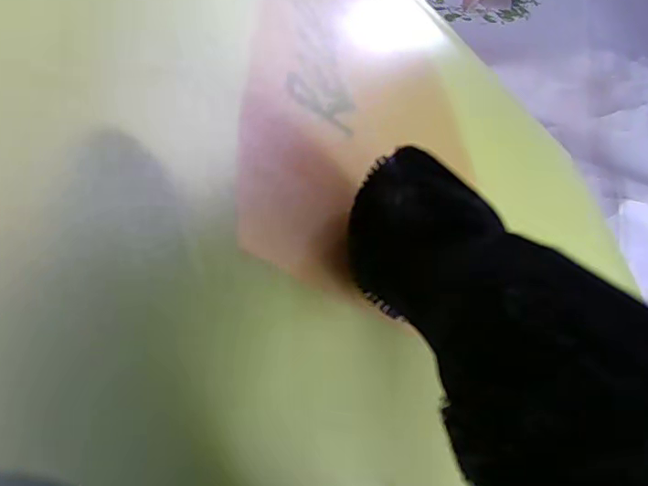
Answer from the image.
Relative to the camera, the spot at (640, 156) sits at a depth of 96.5 cm.
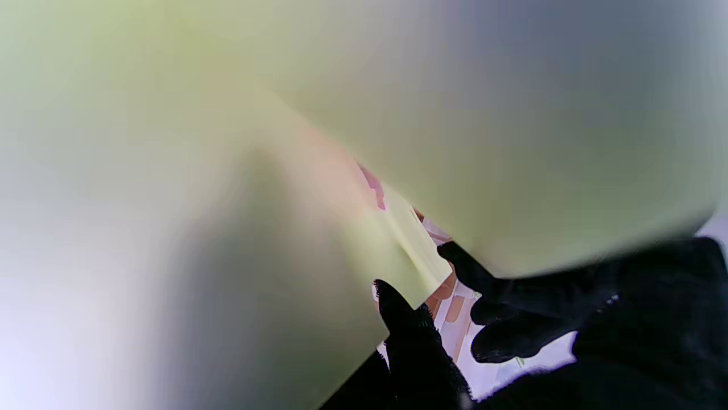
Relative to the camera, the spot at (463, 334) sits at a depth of 60.2 cm.
